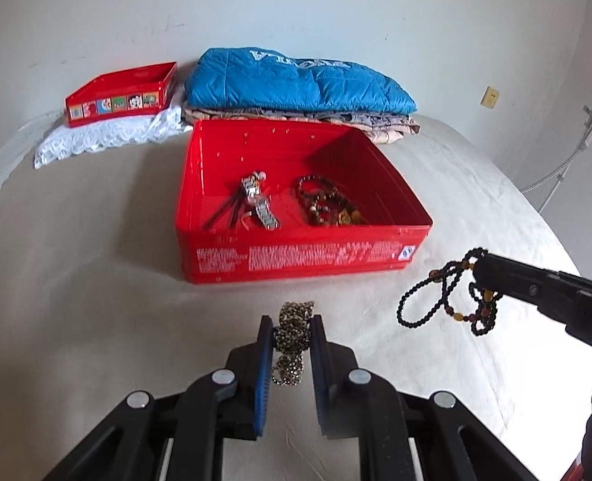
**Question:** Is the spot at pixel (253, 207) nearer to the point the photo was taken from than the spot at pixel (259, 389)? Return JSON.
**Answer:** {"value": false}

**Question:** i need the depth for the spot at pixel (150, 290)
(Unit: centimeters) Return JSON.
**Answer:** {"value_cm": 23.2}

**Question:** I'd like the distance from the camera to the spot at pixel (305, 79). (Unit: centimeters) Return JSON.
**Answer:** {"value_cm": 47.5}

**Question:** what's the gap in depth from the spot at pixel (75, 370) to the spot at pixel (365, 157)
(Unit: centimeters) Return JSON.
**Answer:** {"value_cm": 23.4}

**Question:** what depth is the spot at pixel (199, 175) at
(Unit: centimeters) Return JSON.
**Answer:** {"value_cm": 36.2}

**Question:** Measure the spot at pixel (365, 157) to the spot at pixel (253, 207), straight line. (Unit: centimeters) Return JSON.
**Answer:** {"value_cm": 18.9}

